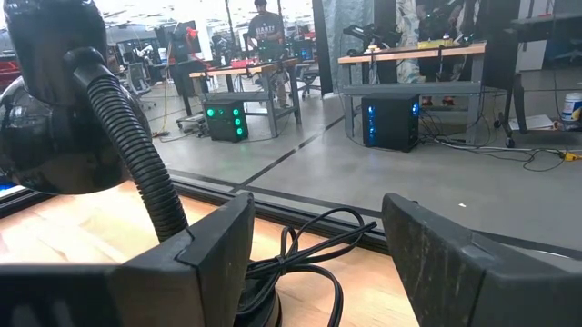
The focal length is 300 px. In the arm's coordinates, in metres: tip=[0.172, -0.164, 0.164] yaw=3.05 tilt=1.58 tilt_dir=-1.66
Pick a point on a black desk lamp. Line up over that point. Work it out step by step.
Black desk lamp: pixel (82, 118)
Where the gripper would land: below the picture
Offset right in the picture ≈ -0.172 m
Offset up in the picture ≈ 0.130 m
Picture right, in the arm's axes = (cos(yaw), sin(yaw)) = (cos(3.05), sin(3.05)) = (-0.996, 0.091)
Picture up, in the arm's axes = (-sin(yaw), cos(yaw)) = (-0.091, -0.996)
Move = offset right * picture right + offset up * picture up = -0.172 * (-0.996, 0.091) + 0.130 * (-0.091, -0.996) = (0.159, -0.145) m
New position = tip + move = (0.172, -0.164) + (0.159, -0.145) = (0.331, -0.309) m
Distance to move = sqrt(0.159^2 + (-0.145)^2) = 0.215 m
Already lined up (within 0.02 m)? 0.215 >= 0.02, so no
